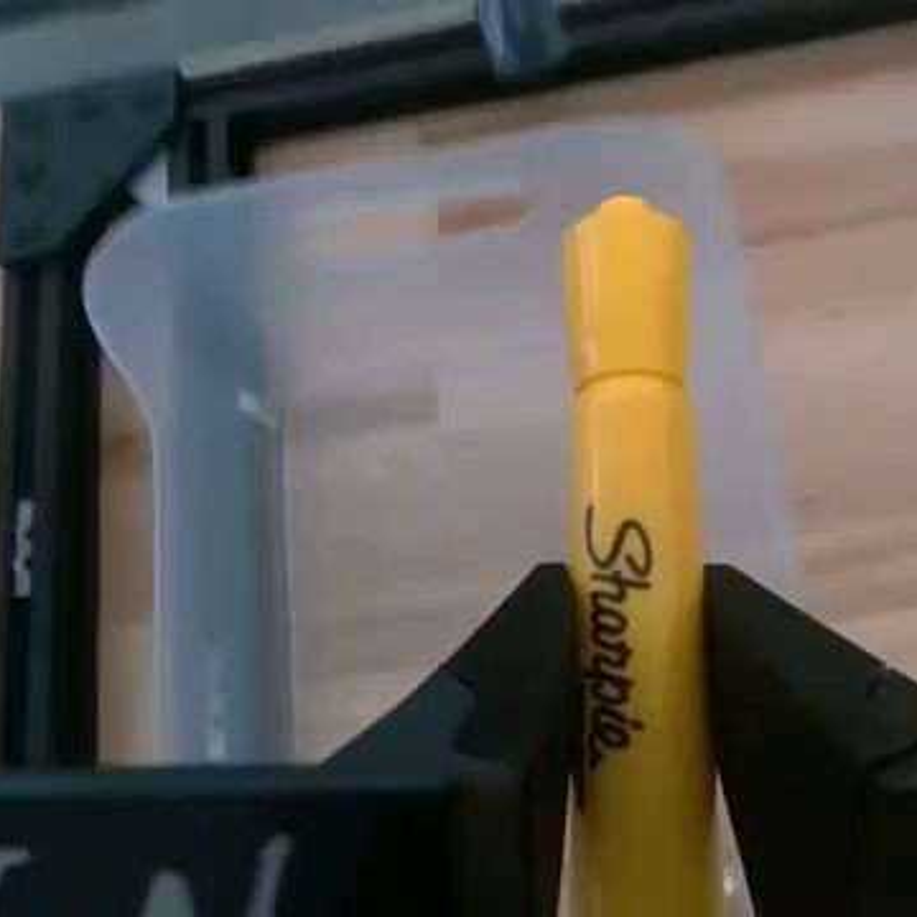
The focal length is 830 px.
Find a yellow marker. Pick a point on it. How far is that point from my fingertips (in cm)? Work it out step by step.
Where the fingertips would meet: pixel (643, 610), depth ≈ 11.0 cm
Yellow marker: pixel (630, 510), depth ≈ 9.5 cm
Ahead = object depth − fingertip depth = 9.5 − 11.0 = -1.5 cm
Right of the fingertips ≈ -0.3 cm
Down from the fingertips ≈ -1.4 cm
Total distance = √(ahead² + right² + down²) = √((-1.5)² + (-0.3)² + (-1.4)²) = 2.1 cm
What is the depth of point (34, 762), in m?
0.219
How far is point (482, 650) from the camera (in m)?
0.079
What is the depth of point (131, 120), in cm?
25.8
